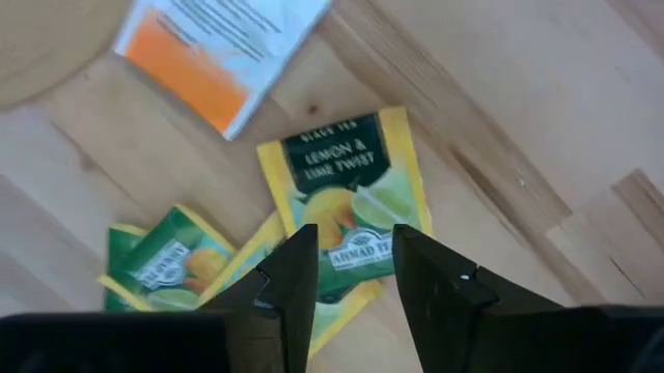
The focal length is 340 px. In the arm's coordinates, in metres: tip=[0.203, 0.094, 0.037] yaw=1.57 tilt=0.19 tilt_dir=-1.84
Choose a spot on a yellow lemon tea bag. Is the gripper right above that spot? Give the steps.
Yellow lemon tea bag: at (348, 208)
Going straight down, the gripper lands at: (372, 200)
Offset right in the image ~ -0.010 m
Offset up in the image ~ -0.004 m
Image right, in the arm's axes = (cos(yaw), sin(yaw)) = (cos(1.57), sin(1.57)) = (0.001, 1.000)
Image up, in the arm's axes = (-sin(yaw), cos(yaw)) = (-1.000, 0.001)
Move = offset right * image right + offset up * image up = -0.010 * (0.001, 1.000) + (-0.004) * (-1.000, 0.001) = (0.004, -0.010) m
Target = tip + move = (0.203, 0.094) + (0.004, -0.010) = (0.207, 0.084) m
Distance to move = sqrt(0.004**2 + (-0.010)**2) = 0.011 m
Lined up (within 0.02 m)? 0.011 < 0.02, so yes
